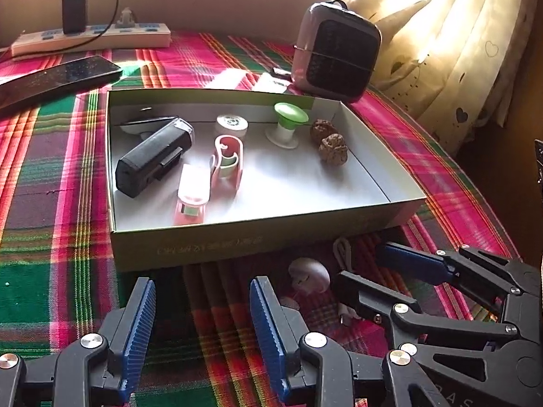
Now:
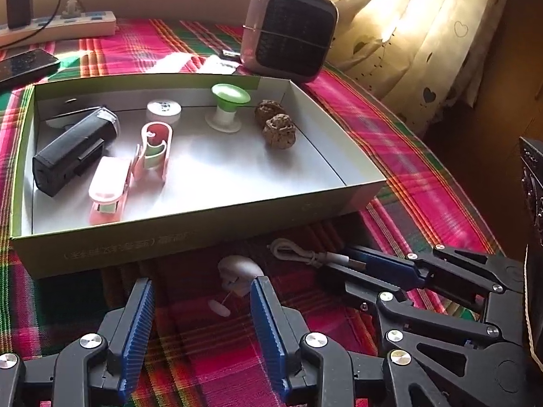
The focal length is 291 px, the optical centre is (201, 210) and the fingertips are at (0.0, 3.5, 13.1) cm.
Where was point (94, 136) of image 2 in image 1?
[173, 144]
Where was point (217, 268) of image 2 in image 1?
[288, 269]
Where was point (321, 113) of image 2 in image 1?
[368, 133]
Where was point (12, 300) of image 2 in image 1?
[93, 292]
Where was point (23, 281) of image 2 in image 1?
[106, 274]
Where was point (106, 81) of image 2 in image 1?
[177, 94]
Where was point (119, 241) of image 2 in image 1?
[205, 240]
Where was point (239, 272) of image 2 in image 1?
[309, 272]
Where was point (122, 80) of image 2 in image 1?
[191, 93]
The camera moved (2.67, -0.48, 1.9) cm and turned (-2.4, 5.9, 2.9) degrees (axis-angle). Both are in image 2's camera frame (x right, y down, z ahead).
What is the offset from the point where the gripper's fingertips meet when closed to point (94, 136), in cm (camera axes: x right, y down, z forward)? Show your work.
Match in image 1: (173, 144)
Lens distortion: too large to triangulate
Depth by eye ≈ 16.9 cm
Right of the camera ≈ -6.7 cm
Down from the camera ≈ -4.7 cm
Offset = (right, down, depth) - fingertips = (-6.7, -4.7, 16.9) - (0.0, 3.5, 13.1) = (-6.7, -8.2, 3.8) cm
Between the fingers? no
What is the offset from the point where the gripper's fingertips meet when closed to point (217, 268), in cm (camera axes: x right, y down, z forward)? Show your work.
Match in image 1: (288, 269)
Lens distortion: too large to triangulate
Depth by eye ≈ 15.8 cm
Right of the camera = (x - centre x) × depth / focal length = (217 - 201) × 15.8 / 291 = 0.9 cm
Down from the camera = (y - centre y) × depth / focal length = (268 - 210) × 15.8 / 291 = 3.1 cm
Offset = (right, down, depth) - fingertips = (0.9, 3.1, 15.8) - (0.0, 3.5, 13.1) = (0.9, -0.4, 2.7) cm
Between the fingers? no
